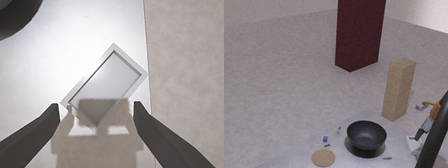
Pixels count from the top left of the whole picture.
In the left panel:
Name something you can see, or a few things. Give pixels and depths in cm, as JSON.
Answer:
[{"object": "tray", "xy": [104, 89], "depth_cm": 21.4}]

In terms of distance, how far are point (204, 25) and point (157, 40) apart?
34.3cm

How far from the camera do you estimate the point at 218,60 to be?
1.045m

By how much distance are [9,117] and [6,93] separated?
0.033 meters

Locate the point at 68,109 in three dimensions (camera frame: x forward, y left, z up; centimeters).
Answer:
(19.5, 5.5, -3.3)

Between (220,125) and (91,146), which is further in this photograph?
(220,125)

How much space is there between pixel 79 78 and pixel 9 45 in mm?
104

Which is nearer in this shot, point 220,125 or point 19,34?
point 19,34

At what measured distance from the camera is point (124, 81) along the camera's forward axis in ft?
0.714

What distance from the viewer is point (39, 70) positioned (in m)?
0.207

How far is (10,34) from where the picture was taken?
20.2 cm

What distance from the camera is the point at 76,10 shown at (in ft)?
0.697

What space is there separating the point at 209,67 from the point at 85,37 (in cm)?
107.2

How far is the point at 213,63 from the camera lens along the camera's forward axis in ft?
3.415

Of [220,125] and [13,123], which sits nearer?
[13,123]

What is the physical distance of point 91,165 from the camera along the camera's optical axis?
216mm

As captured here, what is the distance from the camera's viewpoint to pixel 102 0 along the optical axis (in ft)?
0.711

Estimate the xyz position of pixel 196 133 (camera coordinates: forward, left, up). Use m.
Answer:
(1.028, -0.550, -0.320)
